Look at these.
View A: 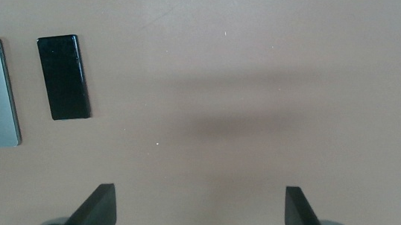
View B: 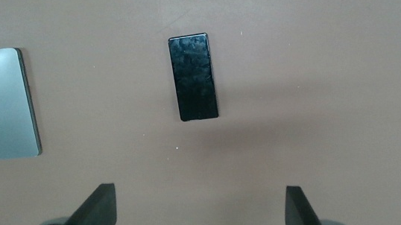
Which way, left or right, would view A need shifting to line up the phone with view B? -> right
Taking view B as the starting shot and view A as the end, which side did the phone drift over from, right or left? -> right
